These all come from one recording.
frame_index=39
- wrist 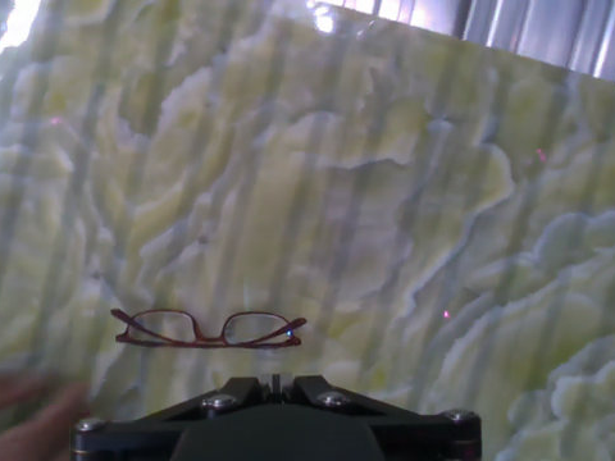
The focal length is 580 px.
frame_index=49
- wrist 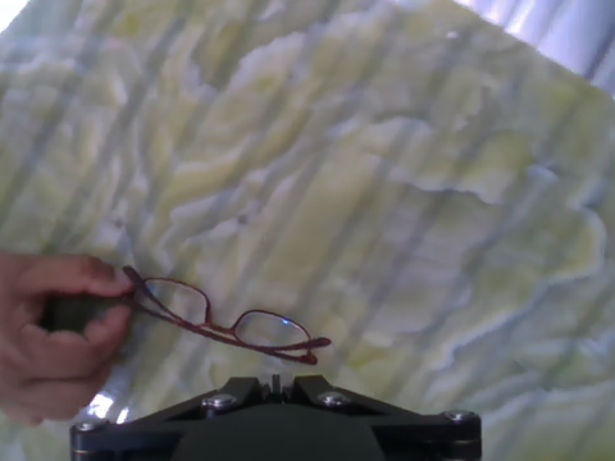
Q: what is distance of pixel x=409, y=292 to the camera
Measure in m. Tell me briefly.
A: About 0.380 metres.
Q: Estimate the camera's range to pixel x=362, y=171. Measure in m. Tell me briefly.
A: 0.373 metres or so.
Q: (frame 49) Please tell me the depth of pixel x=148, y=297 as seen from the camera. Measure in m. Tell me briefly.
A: Approximately 0.384 metres.
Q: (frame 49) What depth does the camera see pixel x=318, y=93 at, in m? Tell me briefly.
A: 0.369 metres or so.
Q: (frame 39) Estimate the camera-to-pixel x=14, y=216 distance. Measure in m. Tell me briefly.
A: That's 0.417 metres.
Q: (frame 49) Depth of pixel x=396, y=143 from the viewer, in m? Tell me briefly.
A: Close to 0.371 metres.
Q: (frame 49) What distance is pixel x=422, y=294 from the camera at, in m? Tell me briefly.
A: About 0.380 metres from the camera.
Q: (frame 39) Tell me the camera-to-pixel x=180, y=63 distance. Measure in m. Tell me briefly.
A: It's 0.412 metres away.
